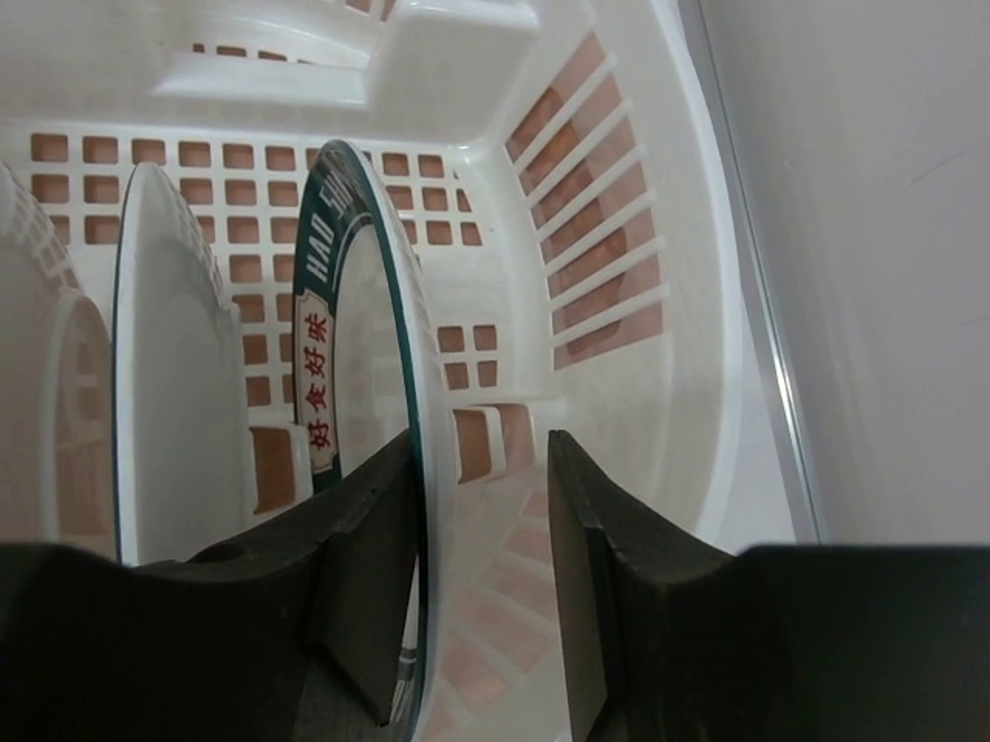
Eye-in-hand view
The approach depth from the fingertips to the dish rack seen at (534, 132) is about 235 mm.
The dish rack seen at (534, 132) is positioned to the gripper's right.
